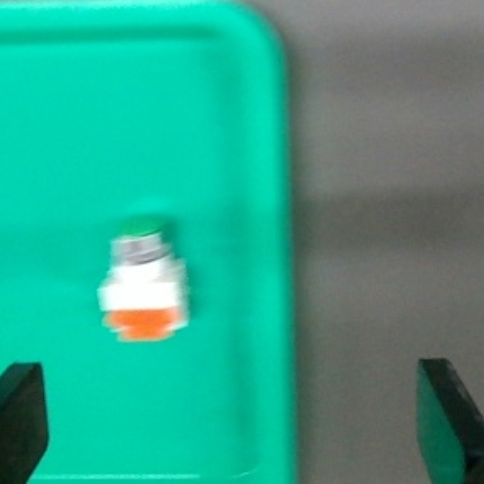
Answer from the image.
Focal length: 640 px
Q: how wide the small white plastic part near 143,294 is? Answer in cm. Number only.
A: 4.5
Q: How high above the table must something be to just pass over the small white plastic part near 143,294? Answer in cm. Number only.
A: 3.1
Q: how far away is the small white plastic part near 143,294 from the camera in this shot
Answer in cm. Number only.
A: 33.7
